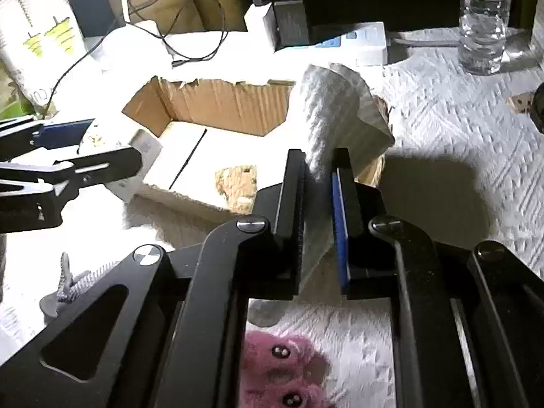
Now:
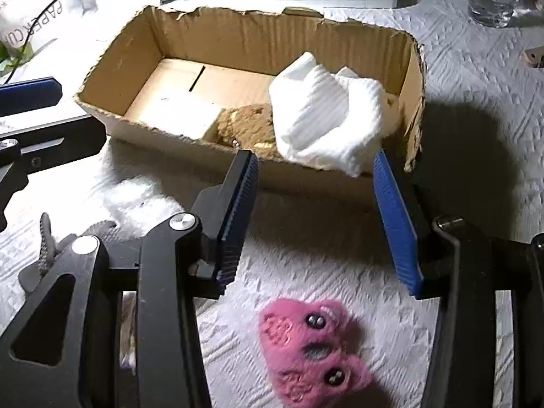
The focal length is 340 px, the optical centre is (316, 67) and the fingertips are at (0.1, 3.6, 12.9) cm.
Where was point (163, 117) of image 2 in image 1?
[167, 175]
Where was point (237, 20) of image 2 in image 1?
[230, 89]
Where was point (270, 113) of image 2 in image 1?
[255, 172]
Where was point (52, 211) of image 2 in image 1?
[70, 252]
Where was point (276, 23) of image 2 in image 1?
[263, 91]
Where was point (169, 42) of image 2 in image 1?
[175, 107]
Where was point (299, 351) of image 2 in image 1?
[262, 375]
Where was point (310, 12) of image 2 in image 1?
[289, 82]
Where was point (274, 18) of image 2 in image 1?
[261, 87]
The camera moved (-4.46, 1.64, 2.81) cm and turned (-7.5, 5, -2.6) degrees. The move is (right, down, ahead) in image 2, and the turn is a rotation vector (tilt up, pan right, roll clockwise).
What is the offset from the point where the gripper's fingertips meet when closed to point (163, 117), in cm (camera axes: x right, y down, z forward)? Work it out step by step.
Match in image 1: (167, 175)
Lens distortion: too large to triangulate
Depth ≈ 25.5 cm
Right of the camera ≈ -12.5 cm
Down from the camera ≈ 4.1 cm
Offset = (right, down, depth) - fingertips = (-12.5, 4.1, 25.5) - (0.1, 3.6, 12.9) = (-12.6, 0.5, 12.6) cm
Is that point where the fingertips would close? no
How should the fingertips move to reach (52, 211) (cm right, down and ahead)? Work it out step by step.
Match in image 1: (70, 252)
Lens distortion: too large to triangulate
Depth ≈ 21.1 cm
Right of the camera ≈ -23.3 cm
Down from the camera ≈ 12.7 cm
Offset = (right, down, depth) - fingertips = (-23.3, 12.7, 21.1) - (0.1, 3.6, 12.9) = (-23.4, 9.1, 8.2) cm
Is that point where the fingertips would close? no
